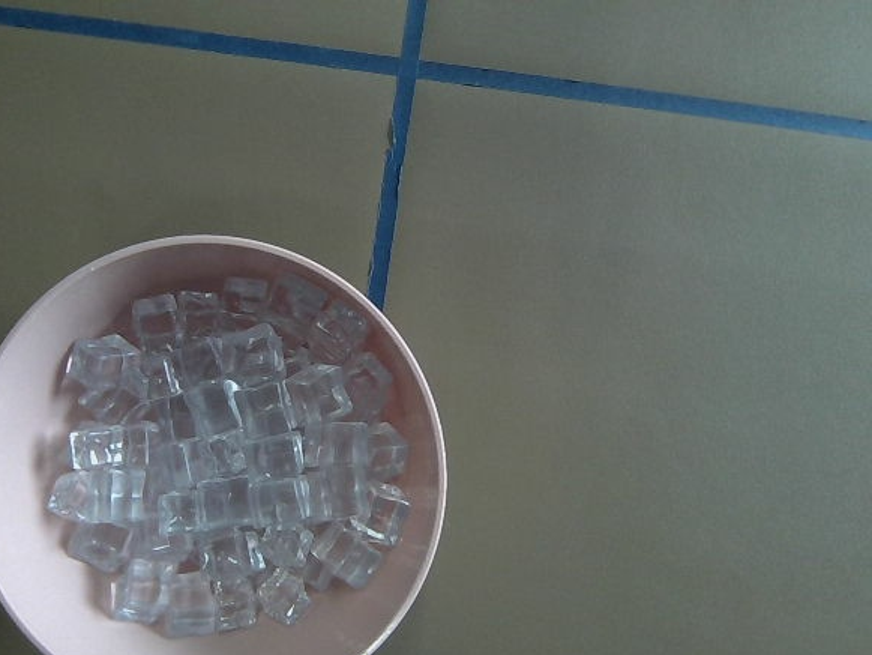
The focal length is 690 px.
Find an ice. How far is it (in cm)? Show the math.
Pixel: (282, 597)
Opposite edges: (267, 579), (301, 613)
Size in pixels = √((301 - 267)² + (613 - 579)²) = 48 px
Physical size ≈ 2.4 cm
Distance from the camera = focal length · physical size / size in pixels = 690 · 2.4 / 48 = 34.5 cm
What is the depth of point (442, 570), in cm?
38.8
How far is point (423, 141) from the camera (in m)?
0.382
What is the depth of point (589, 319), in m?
0.383
